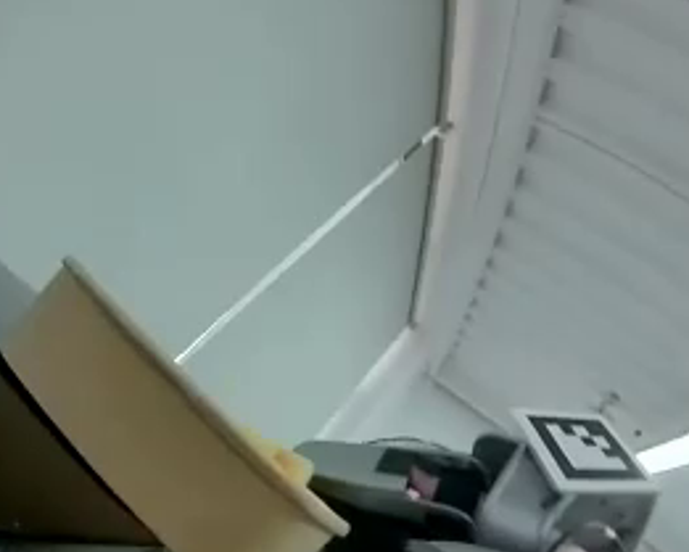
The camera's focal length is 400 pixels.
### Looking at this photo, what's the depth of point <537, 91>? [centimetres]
Depth: 166 cm.

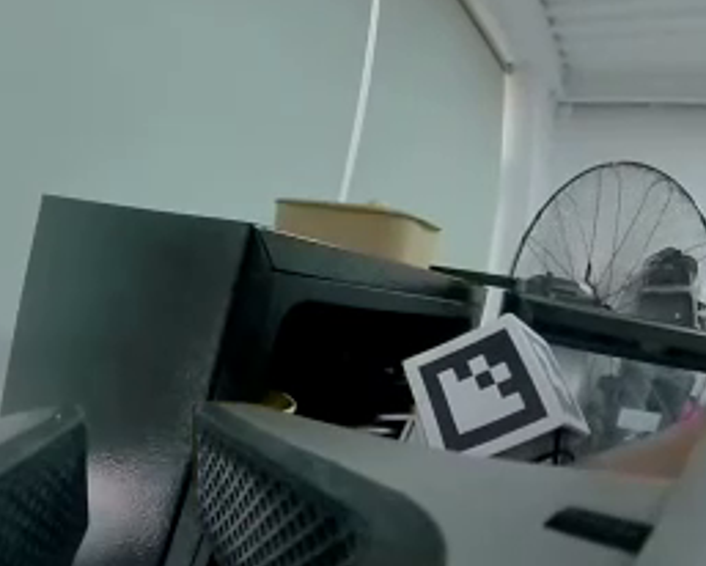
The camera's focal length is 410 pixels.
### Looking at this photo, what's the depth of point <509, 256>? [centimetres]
Depth: 287 cm.

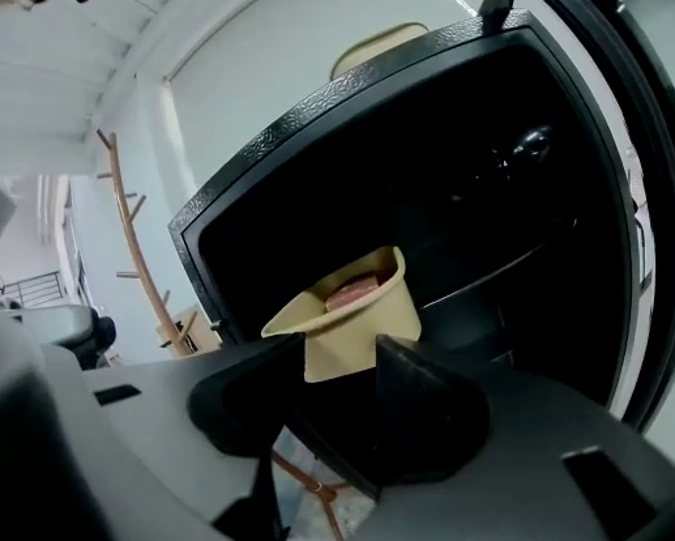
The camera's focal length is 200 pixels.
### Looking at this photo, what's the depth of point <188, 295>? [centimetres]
Depth: 84 cm.

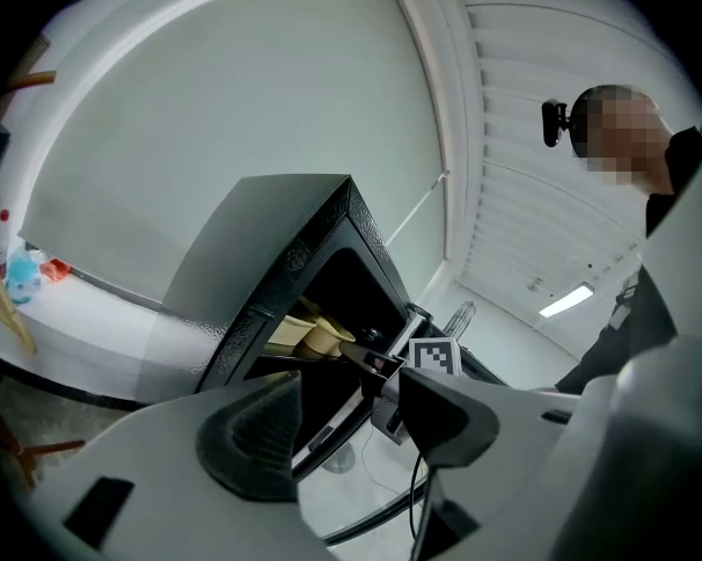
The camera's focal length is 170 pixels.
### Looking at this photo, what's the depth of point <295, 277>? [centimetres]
Depth: 12 cm.

